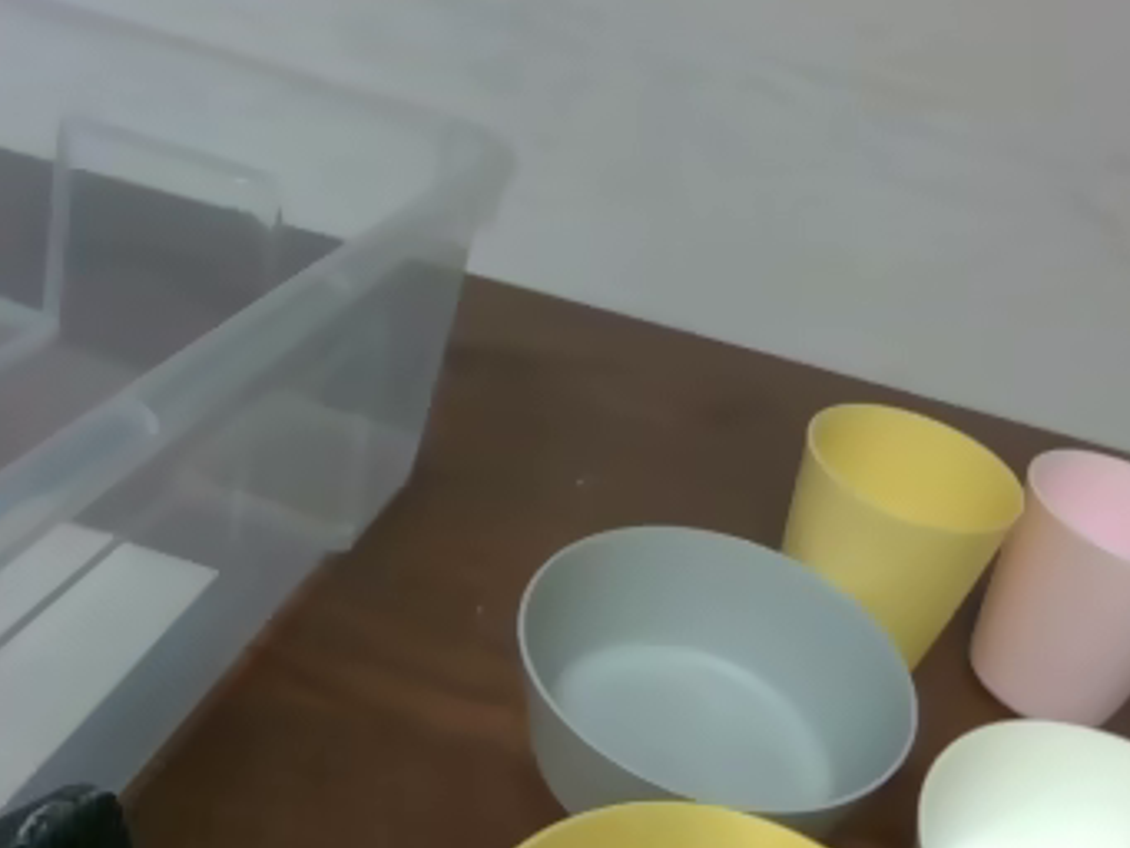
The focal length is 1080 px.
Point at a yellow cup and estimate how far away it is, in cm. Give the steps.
Pixel: (883, 544)
Edge pixels: (807, 455), (977, 577)
Span in pixels = sqrt((977 - 807)**2 + (577 - 455)**2) = 209 px
Actual span ~ 6.8 cm
Depth = focal length * actual span / span in pixels = 1080 * 6.8 / 209 = 35.1 cm
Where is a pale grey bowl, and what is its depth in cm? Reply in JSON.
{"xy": [720, 677], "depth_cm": 36.8}
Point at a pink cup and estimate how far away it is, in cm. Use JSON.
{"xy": [1118, 561], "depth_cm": 34.1}
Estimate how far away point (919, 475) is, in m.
0.394
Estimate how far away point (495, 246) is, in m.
0.608
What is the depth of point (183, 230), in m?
0.413
